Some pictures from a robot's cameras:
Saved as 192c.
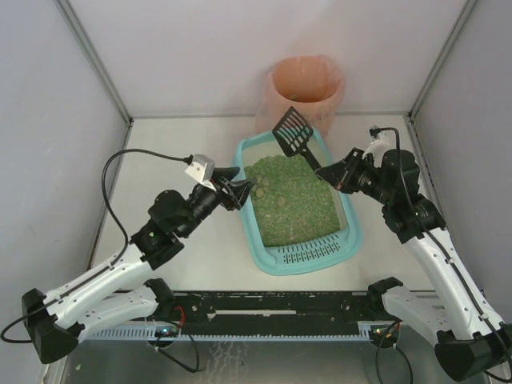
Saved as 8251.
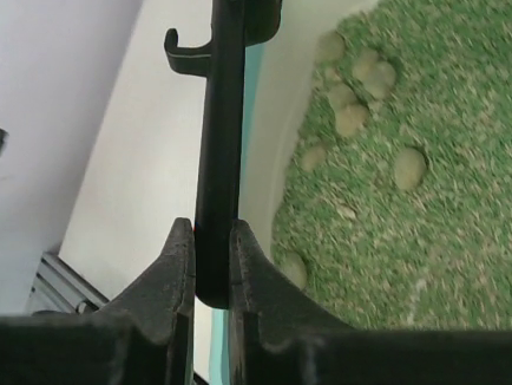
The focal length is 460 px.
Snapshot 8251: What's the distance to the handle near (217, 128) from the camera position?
Roughly 14.6 cm from the viewpoint.
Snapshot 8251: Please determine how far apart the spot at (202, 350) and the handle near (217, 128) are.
About 45.7 cm.
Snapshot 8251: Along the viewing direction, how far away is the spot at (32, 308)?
That's 84.7 cm.
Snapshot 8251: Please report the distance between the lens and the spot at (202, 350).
Roughly 54.9 cm from the viewpoint.
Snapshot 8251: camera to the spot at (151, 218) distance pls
66.6 cm or so.
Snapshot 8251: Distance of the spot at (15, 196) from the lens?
80.3 cm, roughly.
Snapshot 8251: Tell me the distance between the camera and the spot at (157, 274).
The camera is 10.0 cm from the spot at (157, 274).
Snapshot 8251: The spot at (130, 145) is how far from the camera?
It's roughly 74.3 cm from the lens.
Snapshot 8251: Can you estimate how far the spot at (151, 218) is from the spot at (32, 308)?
My estimate is 37.2 cm.
